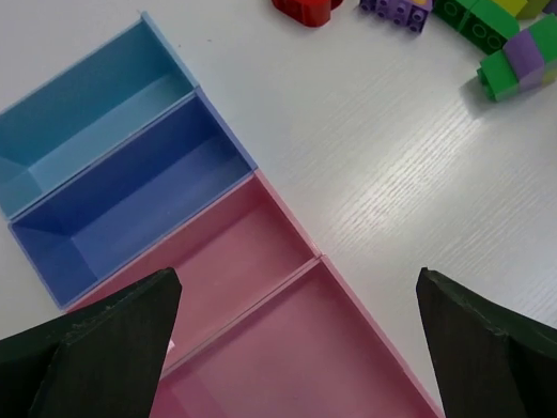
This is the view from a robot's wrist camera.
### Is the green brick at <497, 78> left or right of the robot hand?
right

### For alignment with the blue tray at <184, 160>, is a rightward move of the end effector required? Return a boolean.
false

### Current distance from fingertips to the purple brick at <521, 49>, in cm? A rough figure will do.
28 cm

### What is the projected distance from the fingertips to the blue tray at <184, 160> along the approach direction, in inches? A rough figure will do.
8 in

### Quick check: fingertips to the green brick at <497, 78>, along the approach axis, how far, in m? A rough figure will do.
0.23 m

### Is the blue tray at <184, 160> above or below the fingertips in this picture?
above

